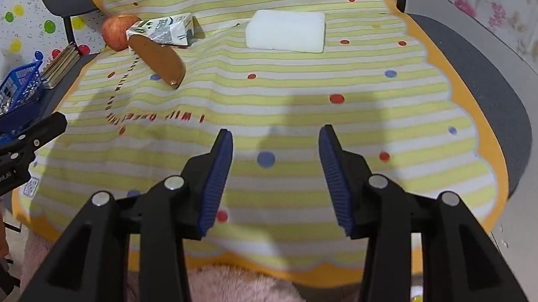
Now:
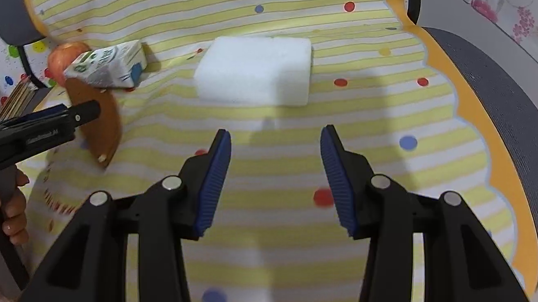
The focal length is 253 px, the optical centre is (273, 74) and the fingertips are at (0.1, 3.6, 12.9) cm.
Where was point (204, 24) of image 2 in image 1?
[243, 4]
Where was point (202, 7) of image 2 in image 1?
out of view
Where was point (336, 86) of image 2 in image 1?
[341, 43]
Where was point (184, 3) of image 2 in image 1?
out of view
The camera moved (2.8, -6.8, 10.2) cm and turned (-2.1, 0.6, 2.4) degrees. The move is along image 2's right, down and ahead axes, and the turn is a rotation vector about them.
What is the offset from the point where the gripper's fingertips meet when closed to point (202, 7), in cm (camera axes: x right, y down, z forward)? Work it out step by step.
Same point in image 1: out of view, so can't triangulate
Depth by eye ≈ 29.7 cm
Right of the camera ≈ -8.8 cm
Down from the camera ≈ -8.4 cm
Offset = (right, down, depth) - fingertips = (-8.8, -8.4, 29.7) - (0.1, 3.6, 12.9) = (-8.9, -12.0, 16.8) cm
Would the fingertips close on that exact spot? no
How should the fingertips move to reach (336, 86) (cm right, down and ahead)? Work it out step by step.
Same point in image 1: (341, 43)
Lens distortion: small
With the camera's turn undone = (341, 43) rotated by (2.1, -0.6, -2.4) degrees = (337, 31)
Parallax in y = 31 - 86 = -55 px
Pixels from centre = 31 - 74 = -43 px
Depth = (focal length * move down - pixels from centre * move ahead) / parallax = (253 * (-6.8) - (-43) * 10.2) / (-55) = (-1720.4 - (-438.6)) / (-55) = -1281.8 / (-55) = 23.3 cm
Right of the camera = (x - centre x) * depth / focal length = (336 - 273) * 23.3 / 253 = 5.8 cm
Down from the camera = (y - centre y) * depth / focal length = (86 - 74) * 23.3 / 253 = 1.1 cm
Offset = (right, down, depth) - fingertips = (5.8, 1.1, 23.3) - (0.1, 3.6, 12.9) = (5.7, -2.5, 10.4) cm
Would the fingertips close on that exact spot? no
